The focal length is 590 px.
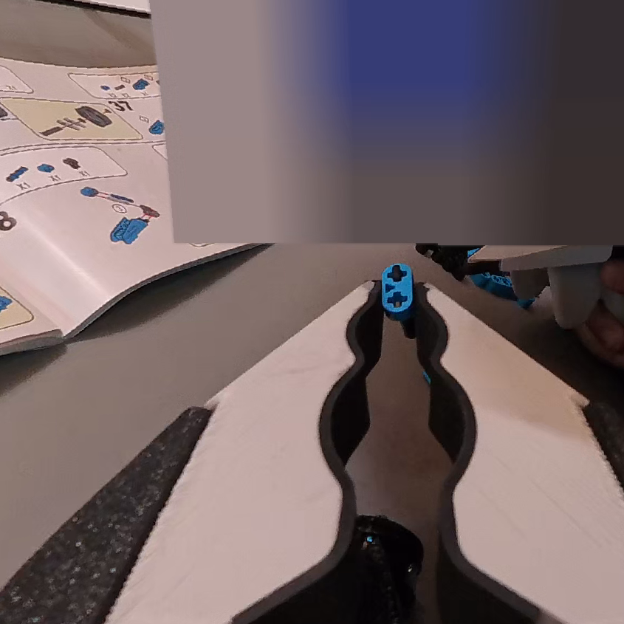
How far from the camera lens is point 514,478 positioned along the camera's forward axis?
0.08m

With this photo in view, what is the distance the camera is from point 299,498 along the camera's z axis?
0.259 ft

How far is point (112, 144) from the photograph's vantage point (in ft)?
0.91

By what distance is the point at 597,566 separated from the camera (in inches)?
2.49

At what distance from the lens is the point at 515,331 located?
1.061 ft

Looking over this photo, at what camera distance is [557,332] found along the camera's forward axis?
1.115ft

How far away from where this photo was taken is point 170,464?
0.09 meters

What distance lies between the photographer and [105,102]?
30.6 centimetres
